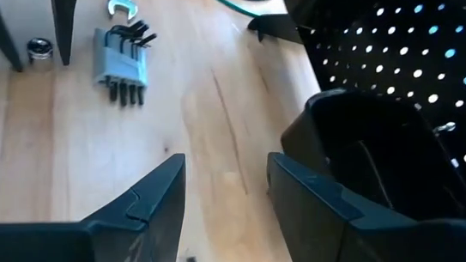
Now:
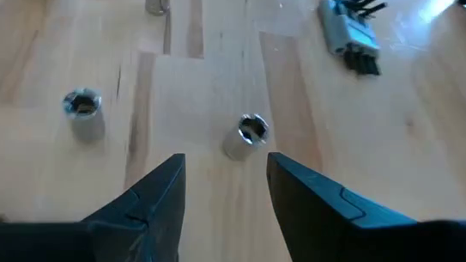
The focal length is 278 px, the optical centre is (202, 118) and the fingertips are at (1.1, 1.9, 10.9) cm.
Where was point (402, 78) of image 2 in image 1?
[171, 103]
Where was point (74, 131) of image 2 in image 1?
out of view
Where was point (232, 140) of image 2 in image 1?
out of view
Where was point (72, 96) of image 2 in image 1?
out of view
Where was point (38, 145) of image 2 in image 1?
out of view
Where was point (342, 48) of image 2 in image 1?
[103, 80]
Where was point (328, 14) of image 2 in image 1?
[98, 43]
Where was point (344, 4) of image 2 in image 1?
[118, 34]
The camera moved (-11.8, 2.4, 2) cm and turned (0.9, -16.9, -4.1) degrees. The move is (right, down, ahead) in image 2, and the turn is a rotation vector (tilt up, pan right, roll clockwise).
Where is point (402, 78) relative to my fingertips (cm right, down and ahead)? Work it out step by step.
Match in image 1: (171, 103)
Lens distortion: small
Without the rotation = (171, 103) rotated by (-0.9, 16.9, 4.1) degrees = (255, 108)
Disparity in x = 255 − 402 = -147 px
Pixels from centre = 255 − 202 = 53 px
Depth = (focal length × move right − pixels from centre × move ahead) / disparity = (278 × (-11.8) − 53 × 2) / (-147) = (-3280.4 − 106) / (-147) = -3386.4 / (-147) = 23.0 cm
Right of the camera ≈ 16.8 cm
Down from the camera ≈ -3.3 cm
From the fingertips = (right, down, depth) − fingertips = (16.8, -3.3, 23.0) − (1.1, 1.9, 10.9) = (15.7, -5.2, 12.1) cm
Would the fingertips close on that exact spot? no
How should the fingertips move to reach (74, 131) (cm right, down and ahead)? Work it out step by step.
Match in image 1: out of view, so can't triangulate
Depth by eye ≈ 13.8 cm
Right of the camera = (x − centre x) × depth / focal length = (74 − 202) × 13.8 / 278 = -6.4 cm
Down from the camera = (y − centre y) × depth / focal length = (131 − 118) × 13.8 / 278 = 0.6 cm
From the fingertips = (right, down, depth) − fingertips = (-6.4, 0.6, 13.8) − (1.1, 1.9, 10.9) = (-7.5, -1.3, 2.9) cm
Would the fingertips close on that exact spot? no
